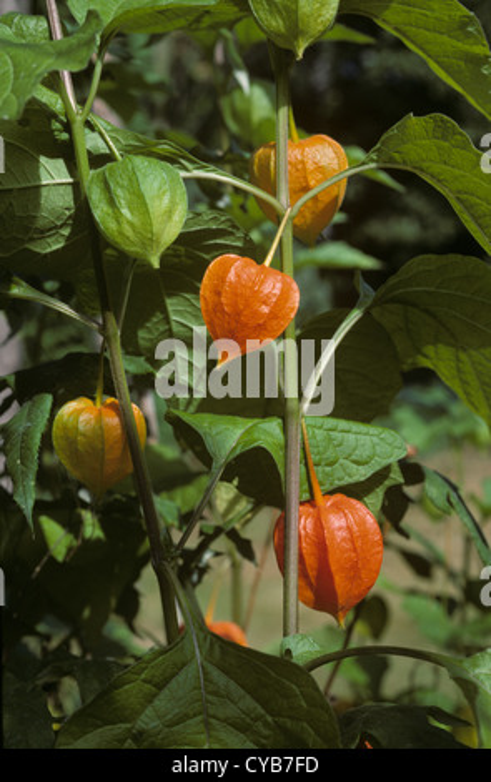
how big is the orange lantern husk seen at (x=333, y=551) lengthwise
0.084 m or so.
Report the depth value at the plant stem seen at (x=292, y=350).
Roughly 0.558 m.
How far should the jaws open to grab the orange lantern husk seen at (x=333, y=551)?
Probably around 0.045 m.
At what distance from the camera does the orange lantern husk seen at (x=333, y=551) appear?
Approximately 0.540 m.
